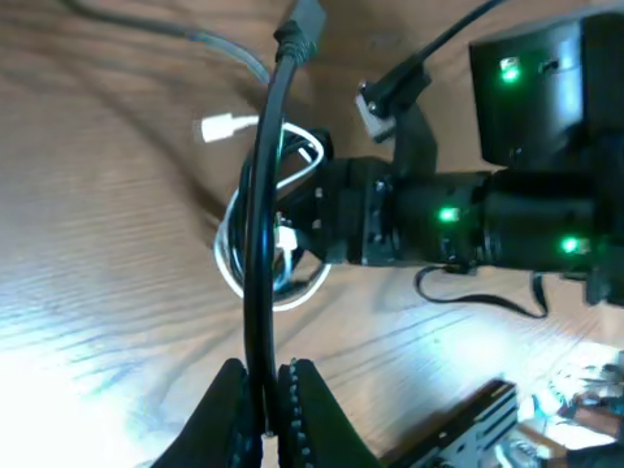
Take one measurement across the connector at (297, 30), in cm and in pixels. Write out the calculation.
Real span ≈ 1.2 cm
Endpoints: (281, 25), (318, 37)
Span in the image = √((318 − 281)² + (37 − 25)²) = 39 px
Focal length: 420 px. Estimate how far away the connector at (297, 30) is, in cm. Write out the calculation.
Distance = focal length × real span ÷ span in the image = 420 × 1.2 ÷ 39 = 12.9 cm
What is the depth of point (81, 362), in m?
0.269
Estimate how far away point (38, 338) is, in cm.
25.4
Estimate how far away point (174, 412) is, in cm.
30.6
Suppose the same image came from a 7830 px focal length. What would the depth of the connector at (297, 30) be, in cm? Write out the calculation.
Distance = focal length × real span ÷ span in the image = 7830 × 1.2 ÷ 39 = 240.9 cm
